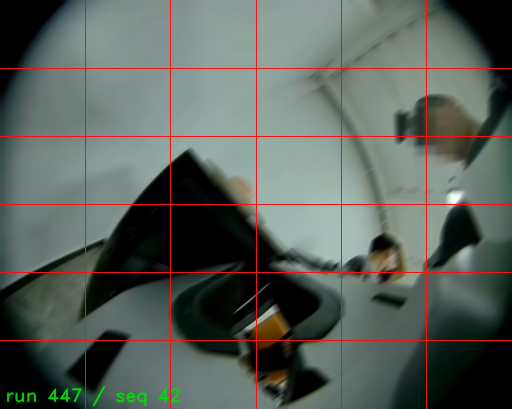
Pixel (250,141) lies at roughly 85 centimetres from the camera.
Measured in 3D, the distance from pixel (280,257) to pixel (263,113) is 104 centimetres.
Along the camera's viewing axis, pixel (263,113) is 85 centimetres out.
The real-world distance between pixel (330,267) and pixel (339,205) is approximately 119 centimetres.
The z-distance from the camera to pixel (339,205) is 117 centimetres.
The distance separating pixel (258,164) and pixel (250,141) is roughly 19 centimetres.
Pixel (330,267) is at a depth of 24 centimetres.
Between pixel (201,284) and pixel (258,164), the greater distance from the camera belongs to pixel (258,164).
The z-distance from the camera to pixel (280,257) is 31 centimetres.
